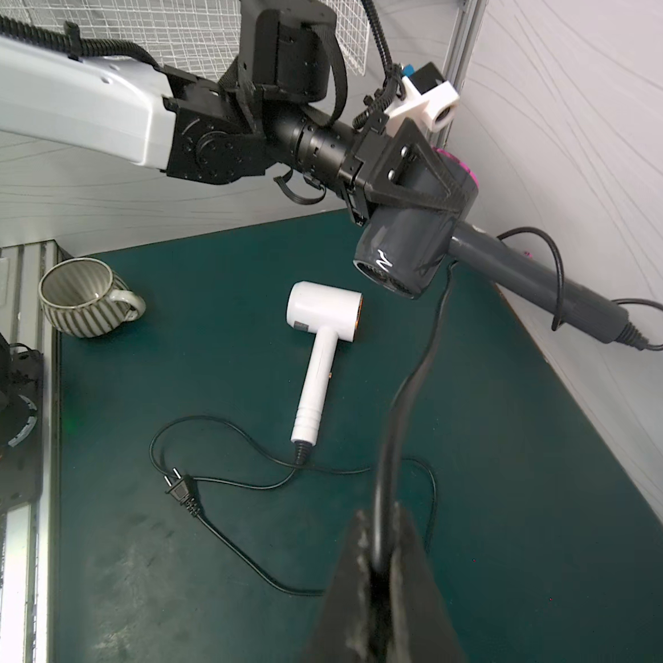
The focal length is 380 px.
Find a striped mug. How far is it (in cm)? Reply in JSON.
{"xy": [80, 299], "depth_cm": 56.4}
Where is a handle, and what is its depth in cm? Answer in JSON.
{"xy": [518, 265], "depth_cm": 31.1}
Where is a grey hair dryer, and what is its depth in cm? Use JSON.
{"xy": [405, 245], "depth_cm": 29.1}
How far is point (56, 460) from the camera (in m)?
0.484
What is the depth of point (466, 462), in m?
0.570
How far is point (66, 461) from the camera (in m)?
0.485
